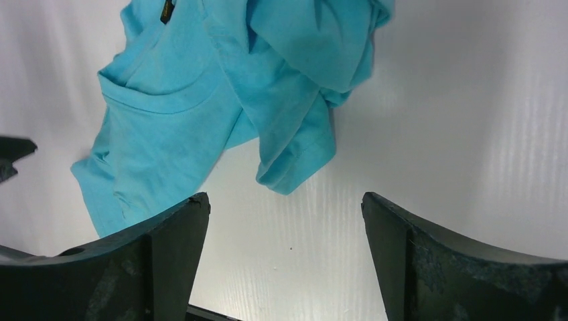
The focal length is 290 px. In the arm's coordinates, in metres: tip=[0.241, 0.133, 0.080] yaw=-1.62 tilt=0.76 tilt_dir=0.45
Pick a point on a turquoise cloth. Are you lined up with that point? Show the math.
Turquoise cloth: at (231, 75)
Where the gripper would land if it went straight down: (329, 167)
Gap right in the picture ≈ -0.059 m
Gap up in the picture ≈ 0.067 m
Picture right, in the arm's axes = (cos(yaw), sin(yaw)) = (cos(-1.62), sin(-1.62)) = (-0.049, -0.999)
Picture up, in the arm's axes = (-sin(yaw), cos(yaw)) = (0.999, -0.049)
Move = gap right × picture right + gap up × picture up = -0.059 × (-0.049, -0.999) + 0.067 × (0.999, -0.049) = (0.070, 0.056) m
Goal = tip + move = (0.241, 0.133) + (0.070, 0.056) = (0.311, 0.189) m
Distance to move = √(0.070² + 0.056²) = 0.090 m
Lined up (within 0.02 m)? 0.090 ≥ 0.02, so no
